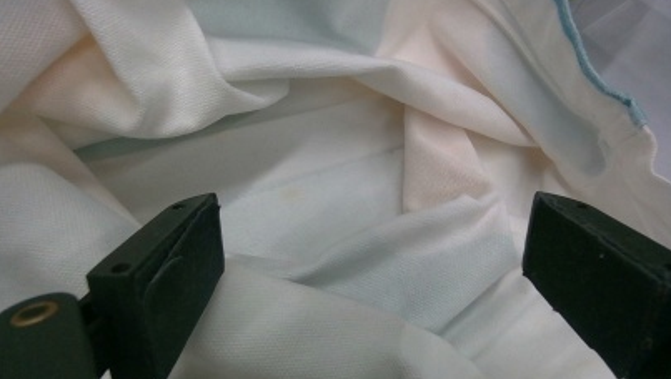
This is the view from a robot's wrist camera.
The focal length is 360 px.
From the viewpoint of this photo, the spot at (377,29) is 7.4 in away.
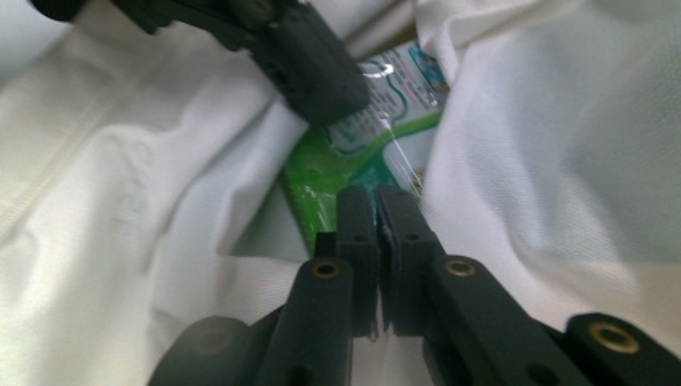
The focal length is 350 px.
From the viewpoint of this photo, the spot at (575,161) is 4.4 in away.
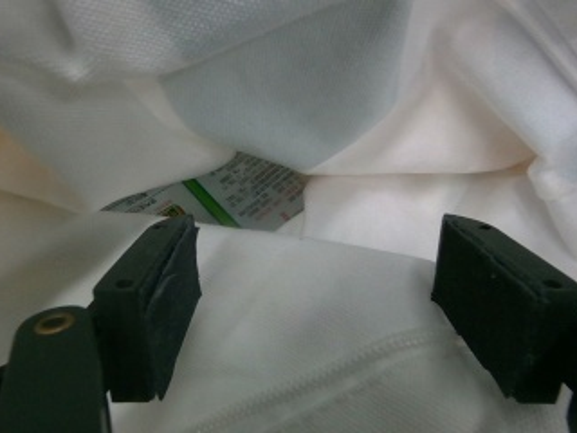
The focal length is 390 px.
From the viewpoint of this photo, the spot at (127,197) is 6.9 in away.
